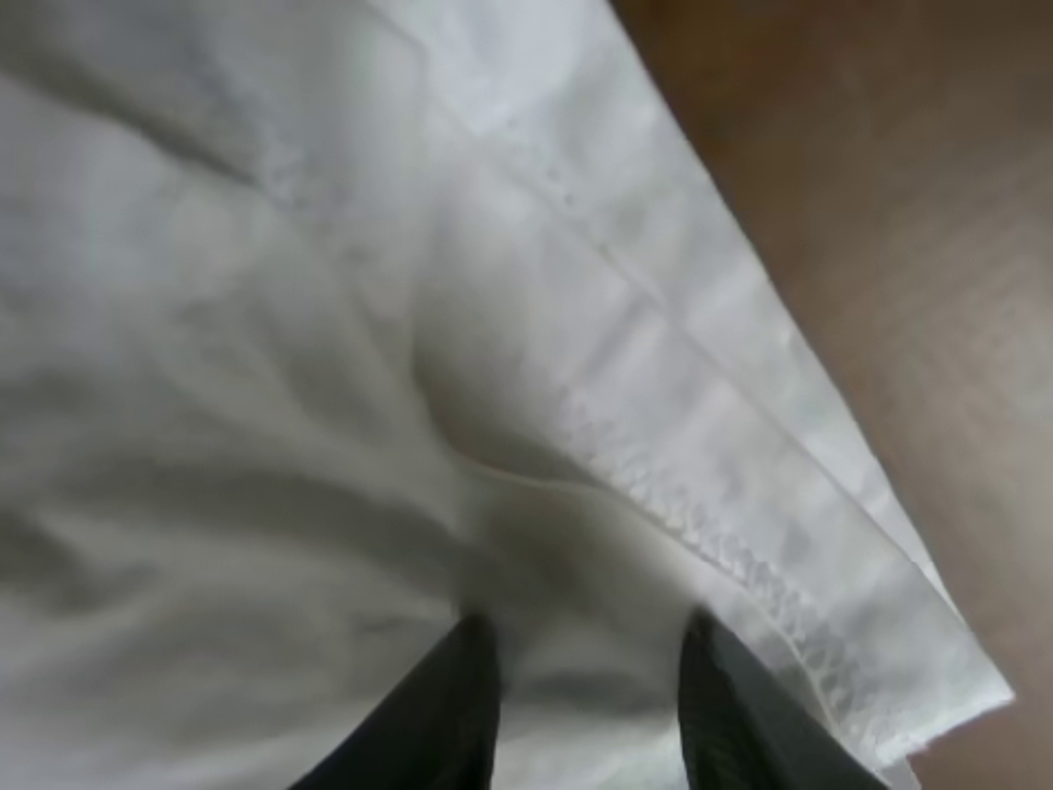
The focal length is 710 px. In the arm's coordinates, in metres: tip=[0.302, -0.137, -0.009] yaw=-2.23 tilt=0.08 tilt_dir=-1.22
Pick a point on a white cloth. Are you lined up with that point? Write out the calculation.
White cloth: pixel (334, 330)
Where the gripper would land: (586, 653)
Offset right in the image ≈ -0.028 m
Offset up in the image ≈ 0.044 m
Image right, in the arm's axes = (cos(yaw), sin(yaw)) = (cos(-2.23), sin(-2.23)) = (-0.612, -0.790)
Image up, in the arm's axes = (-sin(yaw), cos(yaw)) = (0.790, -0.612)
Move = offset right × image right + offset up × image up = -0.028 × (-0.612, -0.790) + 0.044 × (0.790, -0.612) = (0.052, -0.005) m
New position = tip + move = (0.302, -0.137) + (0.052, -0.005) = (0.354, -0.142) m
Length of the move = √(0.052² + (-0.005)²) = 0.052 m
Lined up (within 0.02 m)? 0.052 ≥ 0.02, so no
